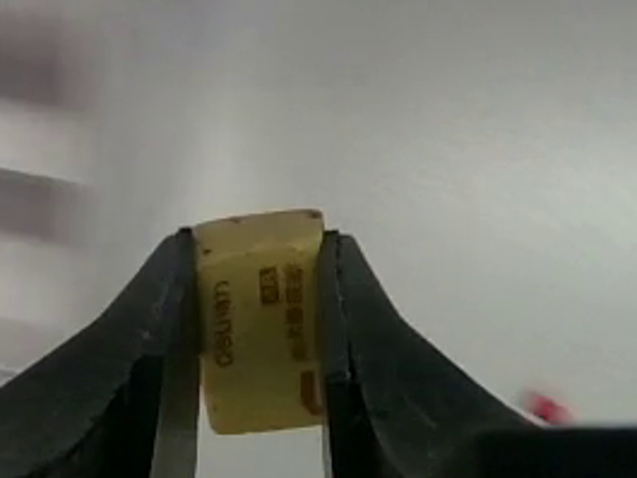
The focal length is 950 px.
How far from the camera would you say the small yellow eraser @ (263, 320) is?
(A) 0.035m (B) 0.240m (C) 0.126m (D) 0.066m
C
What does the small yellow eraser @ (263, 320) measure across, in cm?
1.3cm
